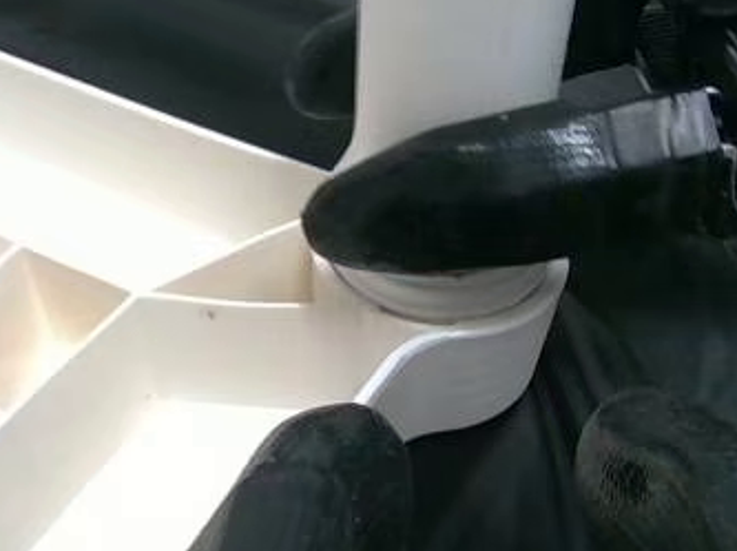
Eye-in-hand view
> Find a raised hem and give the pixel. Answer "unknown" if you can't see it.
unknown
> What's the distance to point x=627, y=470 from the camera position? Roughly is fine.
8 centimeters
